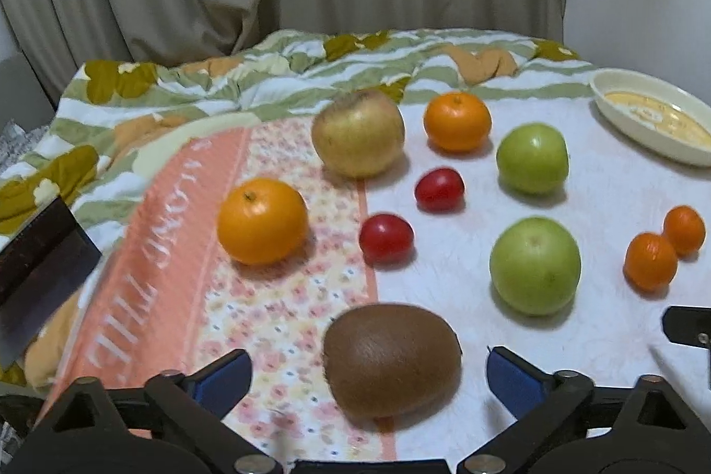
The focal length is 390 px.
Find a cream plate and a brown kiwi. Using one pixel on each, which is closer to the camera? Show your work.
Cream plate: pixel (606, 80), depth ~ 37.5 cm
Brown kiwi: pixel (392, 358), depth ~ 15.6 cm
Compare the depths: 15.6 < 37.5
Closer to the camera: brown kiwi
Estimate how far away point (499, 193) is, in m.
0.279
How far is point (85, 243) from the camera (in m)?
0.603
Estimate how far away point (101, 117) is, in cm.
82.0
